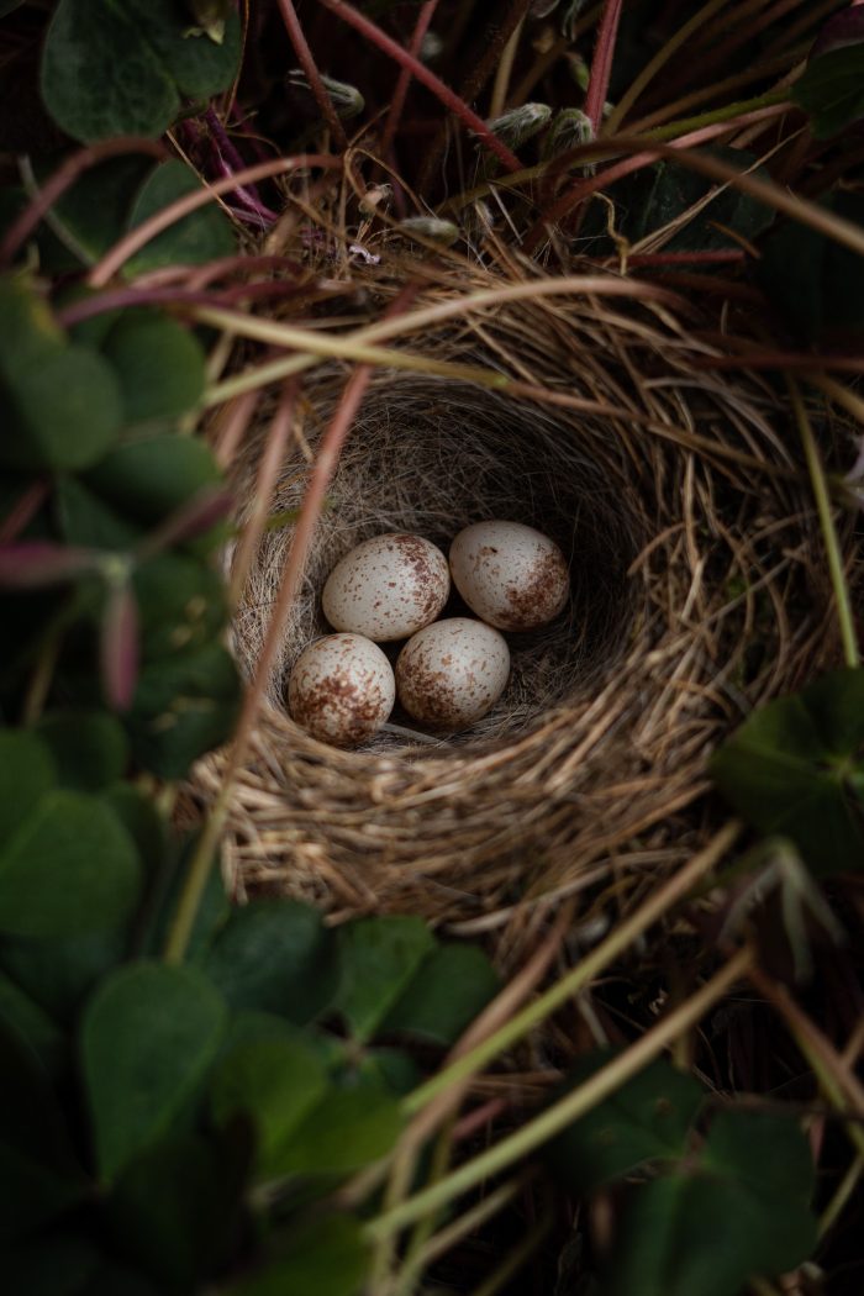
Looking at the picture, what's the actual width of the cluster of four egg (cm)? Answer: 3.7 centimeters
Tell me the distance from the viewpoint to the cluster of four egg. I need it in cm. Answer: 24.5 centimeters
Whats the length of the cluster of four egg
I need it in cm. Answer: 5.5 centimeters
